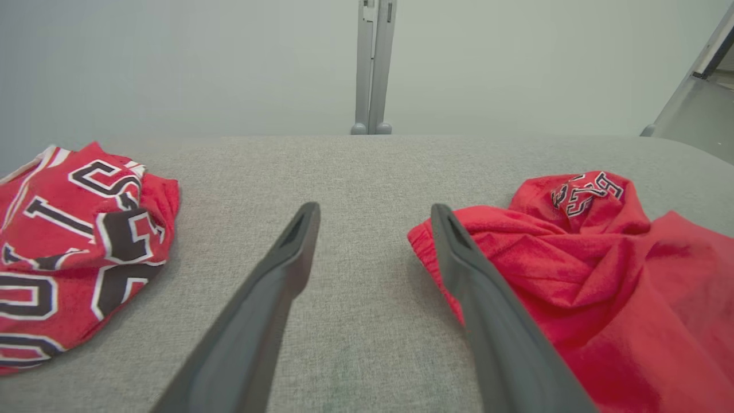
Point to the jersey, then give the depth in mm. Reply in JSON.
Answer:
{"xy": [74, 241], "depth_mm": 159}

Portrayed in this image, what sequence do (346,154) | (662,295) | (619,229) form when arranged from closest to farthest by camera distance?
(662,295) < (619,229) < (346,154)

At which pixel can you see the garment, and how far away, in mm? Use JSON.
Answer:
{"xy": [602, 269], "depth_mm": 154}

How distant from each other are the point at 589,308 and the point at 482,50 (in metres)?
0.65

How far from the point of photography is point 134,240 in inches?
6.39

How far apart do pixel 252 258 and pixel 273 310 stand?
156 millimetres

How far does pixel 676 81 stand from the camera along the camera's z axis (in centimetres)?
78.8

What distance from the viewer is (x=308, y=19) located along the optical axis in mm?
544

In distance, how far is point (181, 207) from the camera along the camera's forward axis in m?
0.25

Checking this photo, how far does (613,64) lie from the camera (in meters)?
0.72

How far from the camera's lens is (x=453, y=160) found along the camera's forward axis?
1.120 feet

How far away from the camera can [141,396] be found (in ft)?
0.46

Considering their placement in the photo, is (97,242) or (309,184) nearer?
(97,242)

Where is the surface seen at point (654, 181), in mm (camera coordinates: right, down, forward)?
(365, -21, 340)

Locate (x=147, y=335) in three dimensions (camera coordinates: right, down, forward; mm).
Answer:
(-133, 83, 164)

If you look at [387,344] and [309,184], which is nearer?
[387,344]

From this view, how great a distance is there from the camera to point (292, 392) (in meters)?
0.15

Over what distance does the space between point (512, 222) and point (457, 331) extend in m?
0.08

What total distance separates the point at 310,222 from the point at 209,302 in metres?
0.13
